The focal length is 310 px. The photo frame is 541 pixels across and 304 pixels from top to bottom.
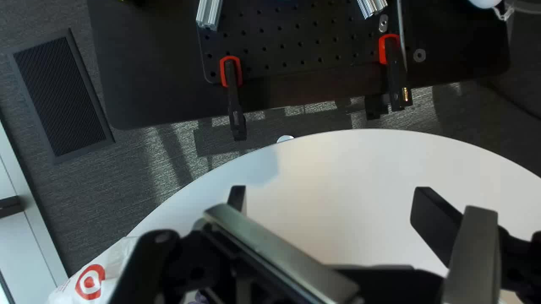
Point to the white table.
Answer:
(359, 169)

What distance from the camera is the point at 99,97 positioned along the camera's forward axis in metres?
1.178

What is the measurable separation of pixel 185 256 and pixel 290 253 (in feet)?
0.128

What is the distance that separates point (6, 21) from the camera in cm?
116.0

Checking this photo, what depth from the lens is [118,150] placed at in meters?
1.183

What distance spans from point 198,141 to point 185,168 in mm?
115

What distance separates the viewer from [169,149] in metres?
1.188

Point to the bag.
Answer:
(110, 263)

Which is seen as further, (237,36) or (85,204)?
(85,204)

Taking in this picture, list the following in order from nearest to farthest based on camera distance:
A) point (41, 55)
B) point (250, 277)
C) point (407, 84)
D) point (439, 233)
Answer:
point (250, 277) < point (439, 233) < point (407, 84) < point (41, 55)

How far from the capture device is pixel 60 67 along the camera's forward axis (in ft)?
3.833

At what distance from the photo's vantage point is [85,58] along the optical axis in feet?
3.862

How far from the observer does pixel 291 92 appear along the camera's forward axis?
47.1 cm

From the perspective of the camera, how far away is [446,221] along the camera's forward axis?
132 mm

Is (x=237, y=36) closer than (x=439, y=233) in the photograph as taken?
No

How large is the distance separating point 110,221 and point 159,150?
335 mm

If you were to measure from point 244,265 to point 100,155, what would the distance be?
1.268 meters

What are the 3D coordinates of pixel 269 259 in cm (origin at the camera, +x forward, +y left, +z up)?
(8.7, 0.1, -3.0)

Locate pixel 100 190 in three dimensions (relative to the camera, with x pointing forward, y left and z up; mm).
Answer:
(1187, 657, -142)
